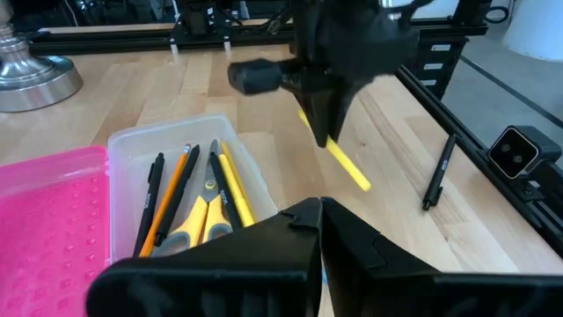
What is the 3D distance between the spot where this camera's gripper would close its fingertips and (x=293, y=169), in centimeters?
22.0

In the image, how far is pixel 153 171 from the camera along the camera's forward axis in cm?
30.8

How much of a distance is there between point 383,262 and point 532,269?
27.2 centimetres

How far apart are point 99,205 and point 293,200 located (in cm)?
19.6

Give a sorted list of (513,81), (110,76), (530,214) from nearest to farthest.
(530,214)
(110,76)
(513,81)

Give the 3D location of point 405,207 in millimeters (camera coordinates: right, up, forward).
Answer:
(125, -47, 290)

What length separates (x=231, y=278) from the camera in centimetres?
3.5

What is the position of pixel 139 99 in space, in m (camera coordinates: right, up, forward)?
(-0.226, 0.097, 0.443)

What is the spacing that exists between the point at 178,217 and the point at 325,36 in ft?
0.693

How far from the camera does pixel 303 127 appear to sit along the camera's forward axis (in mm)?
391

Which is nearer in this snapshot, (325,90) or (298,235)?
(298,235)

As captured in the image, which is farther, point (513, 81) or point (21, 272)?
point (513, 81)

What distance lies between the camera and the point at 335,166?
0.332 metres

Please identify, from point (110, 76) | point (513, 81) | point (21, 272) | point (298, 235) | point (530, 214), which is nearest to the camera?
point (298, 235)

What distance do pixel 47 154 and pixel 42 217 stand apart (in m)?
0.113

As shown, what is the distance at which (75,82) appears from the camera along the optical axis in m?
0.461

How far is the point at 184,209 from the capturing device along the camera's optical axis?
0.281 meters

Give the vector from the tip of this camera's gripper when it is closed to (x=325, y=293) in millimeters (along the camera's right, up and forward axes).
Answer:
(23, -86, 116)

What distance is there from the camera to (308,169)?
0.330 m

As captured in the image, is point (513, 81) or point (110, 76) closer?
point (110, 76)

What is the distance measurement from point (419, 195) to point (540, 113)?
2203 mm

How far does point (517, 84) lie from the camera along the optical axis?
213.9cm

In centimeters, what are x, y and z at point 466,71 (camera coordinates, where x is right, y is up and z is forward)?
(149.2, 73.3, 230.1)

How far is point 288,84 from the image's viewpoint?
258 mm

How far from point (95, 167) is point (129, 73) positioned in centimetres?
26.8

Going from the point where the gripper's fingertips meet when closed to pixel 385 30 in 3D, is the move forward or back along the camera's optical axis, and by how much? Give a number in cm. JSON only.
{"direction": "forward", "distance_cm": 9.5}

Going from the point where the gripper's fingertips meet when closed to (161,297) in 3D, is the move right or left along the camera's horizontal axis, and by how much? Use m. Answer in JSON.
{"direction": "left", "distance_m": 0.026}
